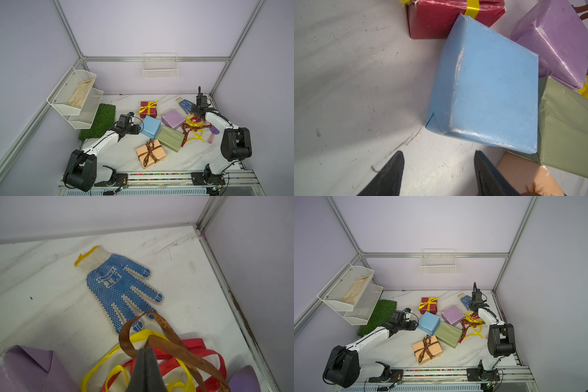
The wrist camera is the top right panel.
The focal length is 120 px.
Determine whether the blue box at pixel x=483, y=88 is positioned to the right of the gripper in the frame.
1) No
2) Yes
2) Yes
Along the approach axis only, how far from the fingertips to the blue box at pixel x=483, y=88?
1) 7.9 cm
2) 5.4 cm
2) 5.4 cm
